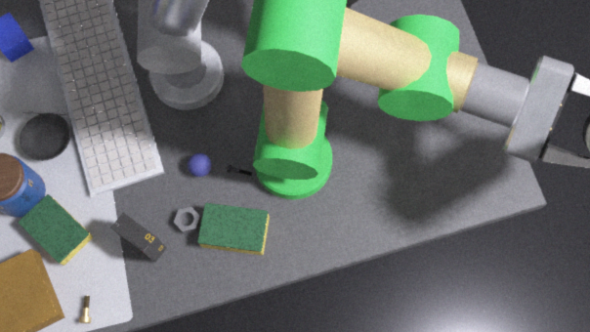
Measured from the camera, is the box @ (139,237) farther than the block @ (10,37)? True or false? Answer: False.
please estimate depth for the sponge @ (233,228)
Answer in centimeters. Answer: Around 117 cm.
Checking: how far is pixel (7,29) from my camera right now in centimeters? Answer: Around 130 cm.
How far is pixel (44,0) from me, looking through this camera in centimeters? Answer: Around 134 cm.
